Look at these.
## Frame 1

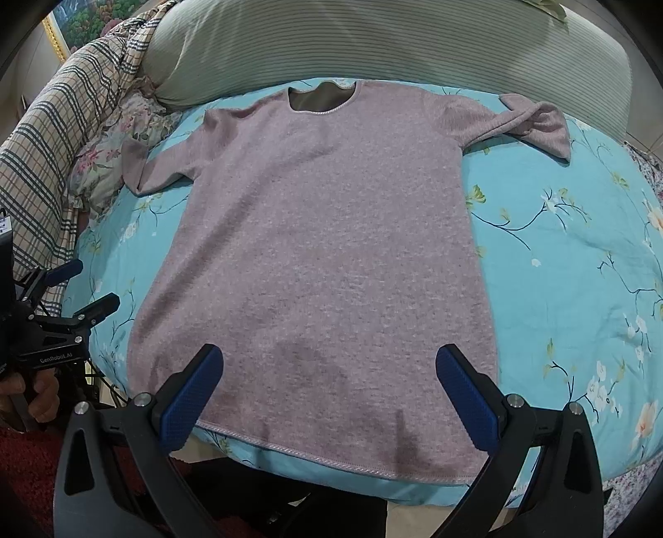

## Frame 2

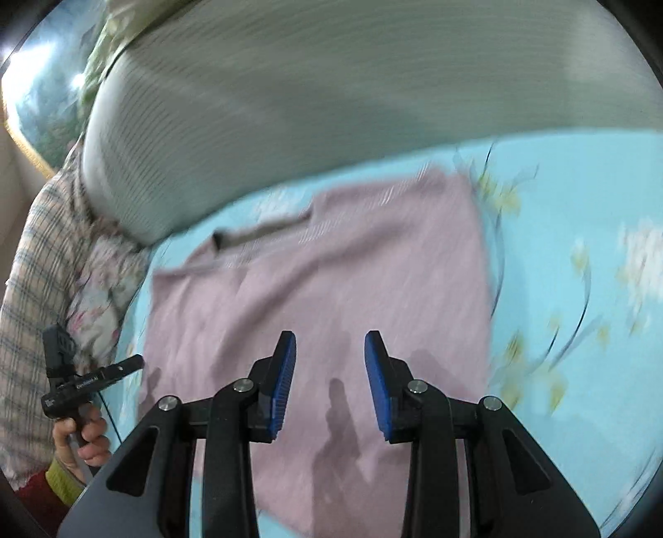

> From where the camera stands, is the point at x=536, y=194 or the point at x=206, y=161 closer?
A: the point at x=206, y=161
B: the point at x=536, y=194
B
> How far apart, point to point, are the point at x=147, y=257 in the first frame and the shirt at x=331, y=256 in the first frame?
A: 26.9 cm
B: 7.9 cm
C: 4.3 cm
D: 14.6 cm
A
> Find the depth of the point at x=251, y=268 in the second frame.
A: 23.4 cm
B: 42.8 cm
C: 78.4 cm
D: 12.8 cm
A
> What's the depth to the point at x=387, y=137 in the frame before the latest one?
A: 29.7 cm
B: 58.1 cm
A
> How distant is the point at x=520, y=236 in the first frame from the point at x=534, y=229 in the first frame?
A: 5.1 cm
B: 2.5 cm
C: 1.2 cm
B
